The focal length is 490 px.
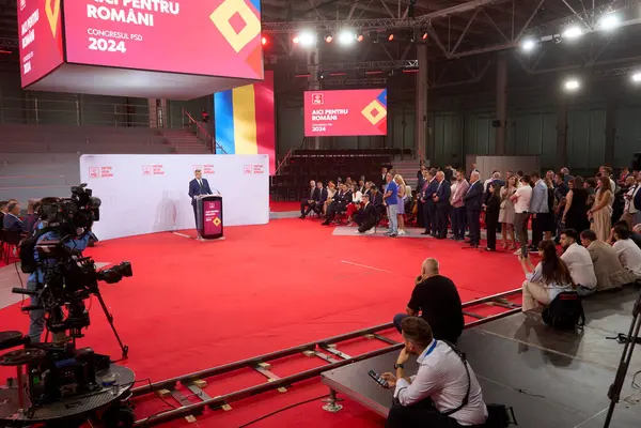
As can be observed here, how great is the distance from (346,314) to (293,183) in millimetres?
16689

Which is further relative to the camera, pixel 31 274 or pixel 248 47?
pixel 248 47

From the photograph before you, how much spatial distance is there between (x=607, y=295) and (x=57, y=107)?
22.7m

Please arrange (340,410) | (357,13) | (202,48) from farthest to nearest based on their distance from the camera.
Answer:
1. (357,13)
2. (202,48)
3. (340,410)

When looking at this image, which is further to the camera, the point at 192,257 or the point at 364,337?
the point at 192,257

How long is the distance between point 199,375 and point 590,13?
16332 mm

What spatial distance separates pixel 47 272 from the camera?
11.9ft

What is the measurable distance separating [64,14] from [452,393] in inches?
283

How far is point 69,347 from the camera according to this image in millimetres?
3549

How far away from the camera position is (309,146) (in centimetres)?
2503

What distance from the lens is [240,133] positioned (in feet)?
63.0

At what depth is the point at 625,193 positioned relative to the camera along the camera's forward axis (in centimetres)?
999

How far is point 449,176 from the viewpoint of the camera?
1755cm

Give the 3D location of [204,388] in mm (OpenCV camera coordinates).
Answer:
(-995, 1499, 4238)

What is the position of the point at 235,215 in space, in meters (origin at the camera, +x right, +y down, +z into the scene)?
(-2.49, 0.05, 14.47)

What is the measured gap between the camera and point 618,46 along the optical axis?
22406mm

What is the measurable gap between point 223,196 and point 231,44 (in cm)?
580

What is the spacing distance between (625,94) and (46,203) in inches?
1020

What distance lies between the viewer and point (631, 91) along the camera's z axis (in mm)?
22688

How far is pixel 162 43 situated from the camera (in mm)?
8250

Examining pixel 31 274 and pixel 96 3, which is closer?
pixel 31 274

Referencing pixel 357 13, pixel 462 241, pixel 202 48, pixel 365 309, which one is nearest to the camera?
pixel 365 309

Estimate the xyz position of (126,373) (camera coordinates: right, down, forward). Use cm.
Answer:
(-149, 123, 380)
